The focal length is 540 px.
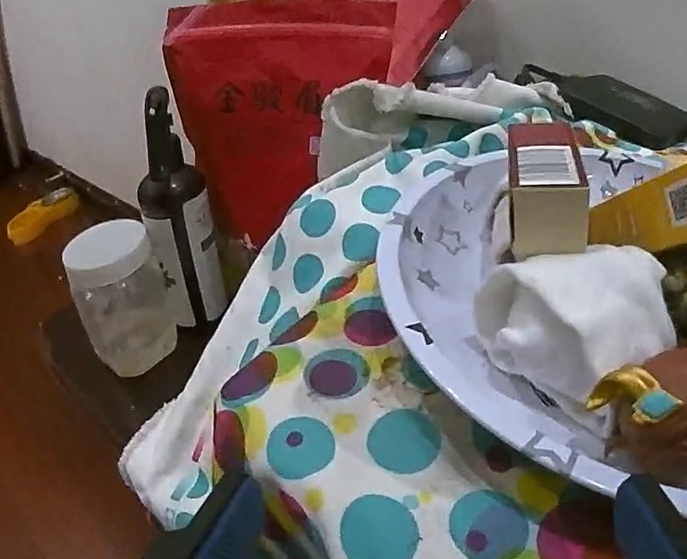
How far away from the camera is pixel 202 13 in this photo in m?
0.367

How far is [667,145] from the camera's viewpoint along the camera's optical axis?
1.210ft

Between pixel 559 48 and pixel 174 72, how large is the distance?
0.380m

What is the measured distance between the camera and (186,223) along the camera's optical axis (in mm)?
395

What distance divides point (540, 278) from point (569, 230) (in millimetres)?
30

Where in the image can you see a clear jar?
(119,296)

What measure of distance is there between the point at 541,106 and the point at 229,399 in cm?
35.4

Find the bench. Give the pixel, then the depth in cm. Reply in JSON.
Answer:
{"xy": [377, 554], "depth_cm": 13.8}

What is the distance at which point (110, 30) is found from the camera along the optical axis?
3.765 ft

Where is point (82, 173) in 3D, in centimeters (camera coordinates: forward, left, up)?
(171.0, 93.0, 38.0)

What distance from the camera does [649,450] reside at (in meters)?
0.131

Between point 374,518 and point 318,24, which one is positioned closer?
point 374,518

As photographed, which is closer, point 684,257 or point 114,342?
point 684,257

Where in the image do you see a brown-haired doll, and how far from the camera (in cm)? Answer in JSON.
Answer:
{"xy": [673, 414], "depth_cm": 12.4}

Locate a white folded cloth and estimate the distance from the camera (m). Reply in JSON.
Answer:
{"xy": [577, 310], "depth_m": 0.156}

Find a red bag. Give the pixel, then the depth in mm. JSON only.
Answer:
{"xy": [281, 92], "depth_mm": 369}

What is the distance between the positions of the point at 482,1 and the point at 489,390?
50.1 centimetres

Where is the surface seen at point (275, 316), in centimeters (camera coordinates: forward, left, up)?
(33.2, 4.2, -2.3)

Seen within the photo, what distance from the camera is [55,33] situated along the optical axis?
1.411 m

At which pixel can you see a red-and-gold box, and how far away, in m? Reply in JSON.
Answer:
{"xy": [547, 192], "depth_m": 0.176}

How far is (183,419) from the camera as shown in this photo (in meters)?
0.345

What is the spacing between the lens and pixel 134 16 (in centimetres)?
103.6

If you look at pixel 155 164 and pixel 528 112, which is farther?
pixel 528 112
